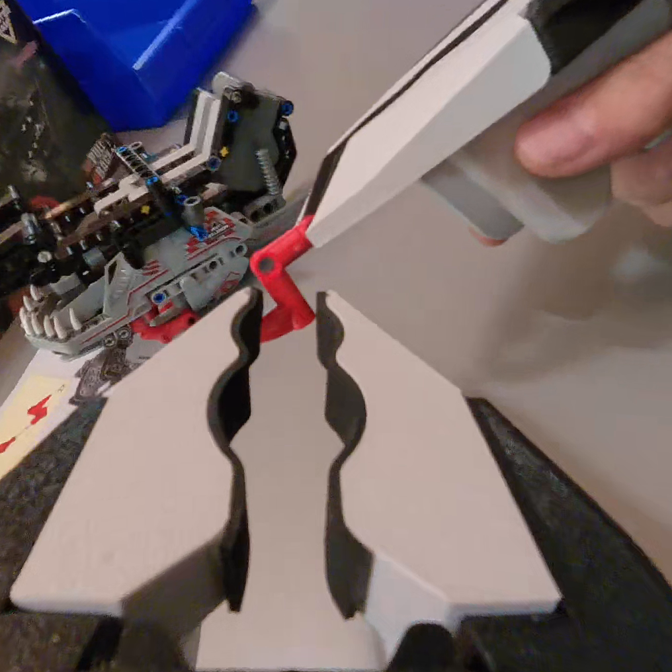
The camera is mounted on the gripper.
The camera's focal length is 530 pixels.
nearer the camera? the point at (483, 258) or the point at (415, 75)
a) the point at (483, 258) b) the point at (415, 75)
b

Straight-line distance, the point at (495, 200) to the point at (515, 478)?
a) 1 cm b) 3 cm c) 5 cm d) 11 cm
d

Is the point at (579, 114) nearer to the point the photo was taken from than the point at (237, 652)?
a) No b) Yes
b

